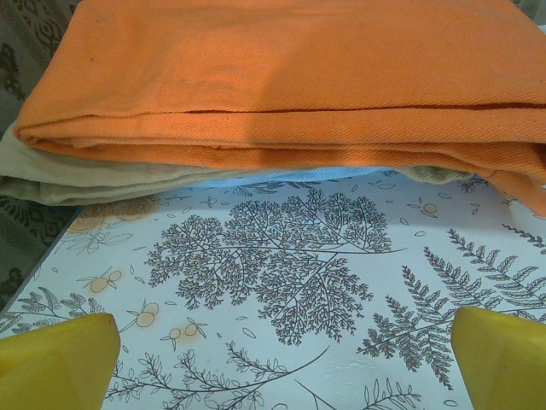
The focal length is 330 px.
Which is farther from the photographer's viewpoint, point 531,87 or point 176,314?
point 176,314

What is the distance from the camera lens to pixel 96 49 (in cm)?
23.9

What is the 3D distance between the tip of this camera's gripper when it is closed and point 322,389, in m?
0.076

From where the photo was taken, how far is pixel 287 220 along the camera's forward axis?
0.220 metres

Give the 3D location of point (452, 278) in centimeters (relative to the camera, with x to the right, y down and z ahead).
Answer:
(9.2, 3.8, 17.2)

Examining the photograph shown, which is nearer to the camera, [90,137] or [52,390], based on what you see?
[52,390]

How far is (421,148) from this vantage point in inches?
6.03

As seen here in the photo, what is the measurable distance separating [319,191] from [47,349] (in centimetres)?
18.5

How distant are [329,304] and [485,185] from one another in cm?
12.8

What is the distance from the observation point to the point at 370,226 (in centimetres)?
20.4

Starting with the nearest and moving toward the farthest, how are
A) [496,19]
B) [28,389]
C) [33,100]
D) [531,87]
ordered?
1. [28,389]
2. [531,87]
3. [496,19]
4. [33,100]

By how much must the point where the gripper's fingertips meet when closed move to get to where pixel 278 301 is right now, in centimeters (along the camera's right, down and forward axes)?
(0.0, 1.8, 8.8)

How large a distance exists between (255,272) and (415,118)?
0.392 feet

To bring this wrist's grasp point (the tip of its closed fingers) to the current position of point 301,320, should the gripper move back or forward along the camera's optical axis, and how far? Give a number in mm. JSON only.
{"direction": "forward", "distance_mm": 79}

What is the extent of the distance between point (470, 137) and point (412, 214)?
0.072 metres

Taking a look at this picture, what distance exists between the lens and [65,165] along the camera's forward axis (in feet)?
0.747

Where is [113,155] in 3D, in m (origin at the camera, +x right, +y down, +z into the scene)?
(-0.105, -0.032, 0.213)

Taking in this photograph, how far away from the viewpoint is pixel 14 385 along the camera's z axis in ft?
0.200

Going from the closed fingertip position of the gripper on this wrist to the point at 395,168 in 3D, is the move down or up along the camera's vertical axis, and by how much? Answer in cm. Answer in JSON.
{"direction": "up", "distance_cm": 5.3}

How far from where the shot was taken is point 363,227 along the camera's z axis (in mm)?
205

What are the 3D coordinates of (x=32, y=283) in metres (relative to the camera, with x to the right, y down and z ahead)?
(-0.167, 0.053, 0.225)

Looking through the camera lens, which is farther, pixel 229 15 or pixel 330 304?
pixel 229 15

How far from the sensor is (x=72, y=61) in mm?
233

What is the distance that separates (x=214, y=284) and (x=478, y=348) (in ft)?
0.476

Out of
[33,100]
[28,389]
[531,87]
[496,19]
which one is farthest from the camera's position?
[33,100]

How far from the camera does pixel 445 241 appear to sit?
0.615 feet

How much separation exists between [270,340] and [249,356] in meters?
0.013
